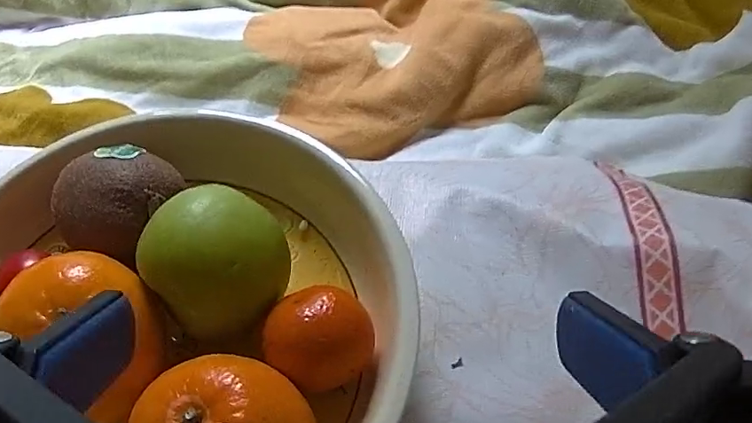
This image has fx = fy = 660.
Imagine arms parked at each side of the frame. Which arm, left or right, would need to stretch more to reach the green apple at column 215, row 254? right
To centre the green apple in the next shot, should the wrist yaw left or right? left
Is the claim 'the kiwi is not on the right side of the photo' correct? yes
